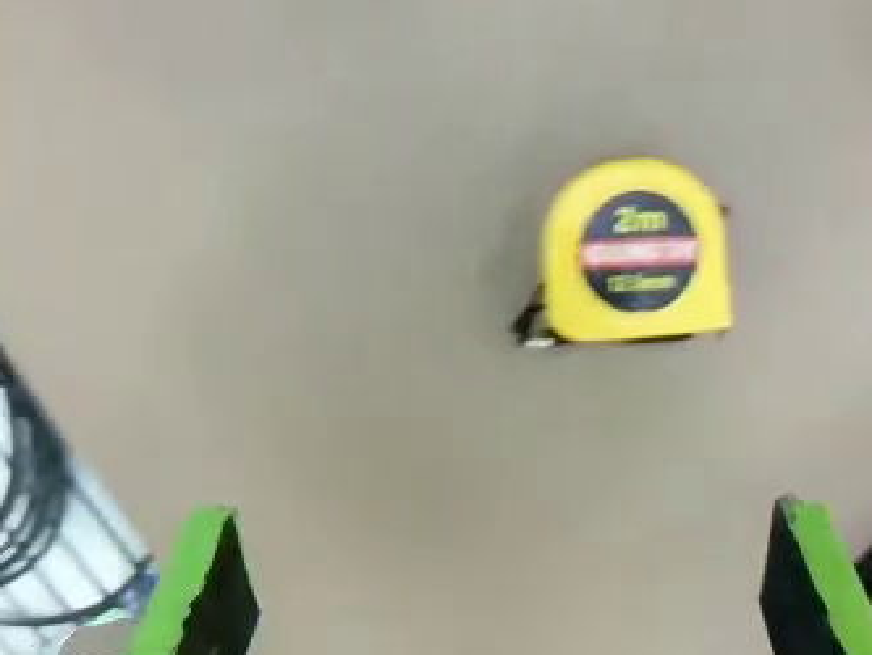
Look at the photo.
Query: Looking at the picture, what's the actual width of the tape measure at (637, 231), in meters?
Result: The real-world width of the tape measure at (637, 231) is close to 0.059 meters.
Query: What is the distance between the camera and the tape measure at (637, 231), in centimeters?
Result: The range from the camera to the tape measure at (637, 231) is 29.7 centimeters.
